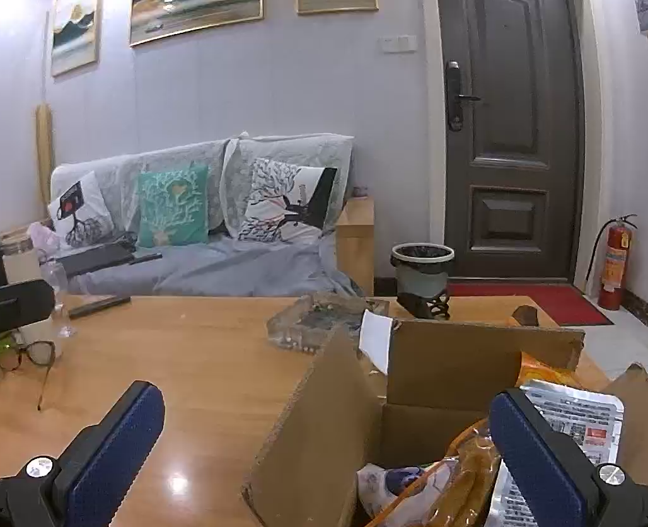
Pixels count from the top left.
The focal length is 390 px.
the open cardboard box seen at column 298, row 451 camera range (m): 0.15
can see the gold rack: no
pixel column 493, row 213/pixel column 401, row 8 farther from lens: pixel column 493, row 213
